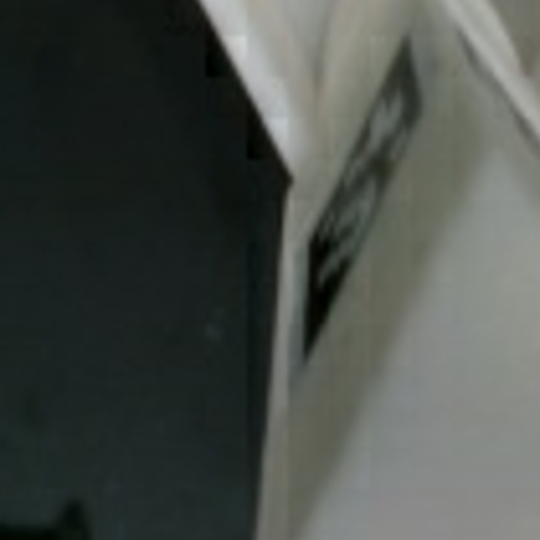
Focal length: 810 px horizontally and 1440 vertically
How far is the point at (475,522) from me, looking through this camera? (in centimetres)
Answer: 6.7 centimetres, roughly.
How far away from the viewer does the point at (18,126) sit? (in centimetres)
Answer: Somewhere near 15.5 centimetres.
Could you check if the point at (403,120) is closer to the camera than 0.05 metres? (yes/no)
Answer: No.
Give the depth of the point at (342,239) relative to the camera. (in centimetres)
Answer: It's 9.0 centimetres away.
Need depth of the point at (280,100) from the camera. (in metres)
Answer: Depth: 0.124 metres.
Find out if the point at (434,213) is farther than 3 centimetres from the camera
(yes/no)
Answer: Yes.
